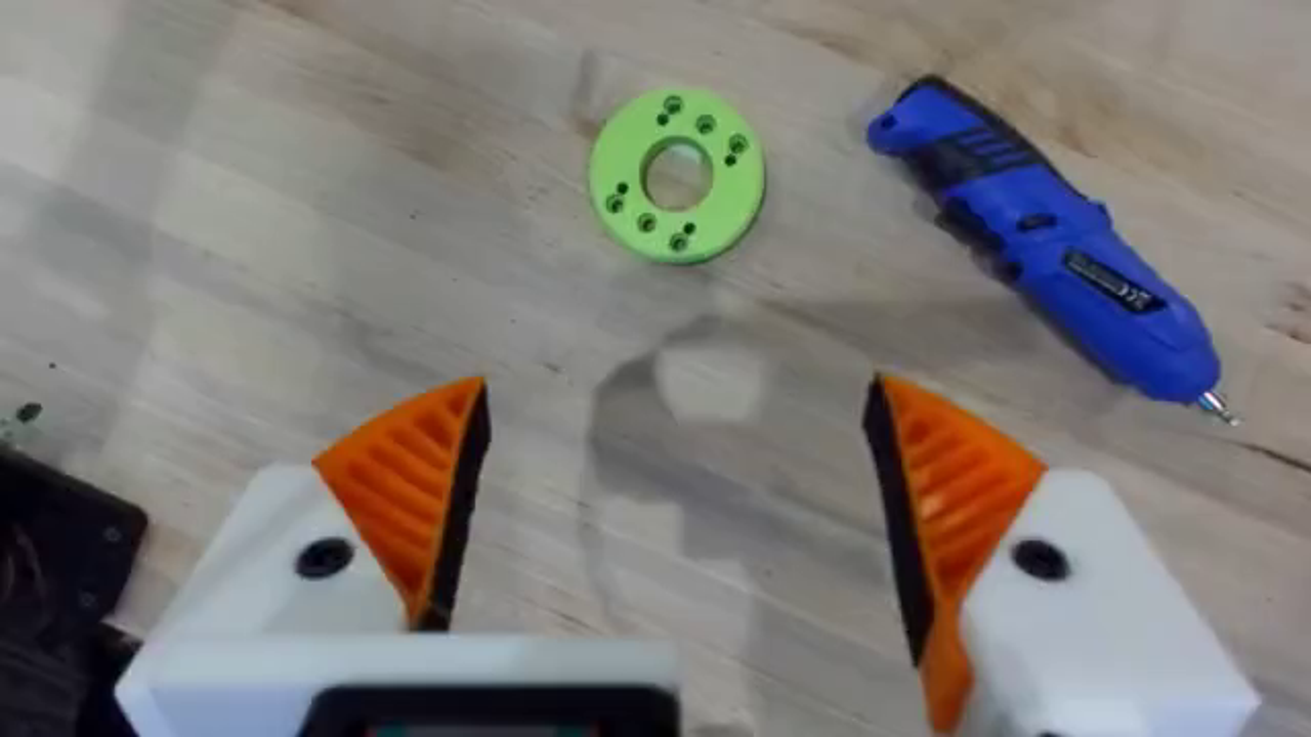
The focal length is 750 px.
<question>What distance separates the green disc from the camera in cm?</question>
<answer>38.2</answer>
<question>How long is the blue screwdriver from one end to the other in cm?</question>
<answer>20.0</answer>
<question>Is the width of the blue screwdriver above 8 centimetres? Yes or no?</question>
<answer>no</answer>
<question>how far the green disc @ (666, 119) from the blue screwdriver @ (1012, 207)
Report lengths in cm.</question>
<answer>17.2</answer>
<question>Give me the depth of the blue screwdriver. Report lengths in cm.</question>
<answer>34.7</answer>
<question>Tell me the width of the green disc in the real world. Report lengths in cm.</question>
<answer>8.7</answer>
